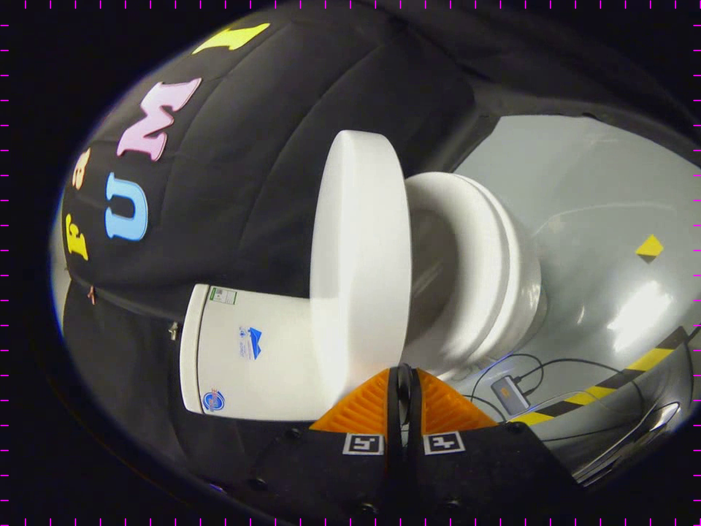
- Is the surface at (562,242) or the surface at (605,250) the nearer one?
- The surface at (605,250), I think.
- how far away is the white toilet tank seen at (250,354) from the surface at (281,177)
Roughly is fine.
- Best guess: 0.63 metres.
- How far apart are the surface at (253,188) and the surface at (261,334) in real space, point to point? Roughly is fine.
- About 0.57 metres apart.
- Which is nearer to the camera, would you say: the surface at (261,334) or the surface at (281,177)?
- The surface at (261,334), by the look of it.
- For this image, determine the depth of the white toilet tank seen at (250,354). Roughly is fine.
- Approximately 0.42 metres.
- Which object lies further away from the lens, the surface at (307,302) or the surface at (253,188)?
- The surface at (253,188), I'd say.
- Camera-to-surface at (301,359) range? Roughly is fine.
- That's 0.45 metres.
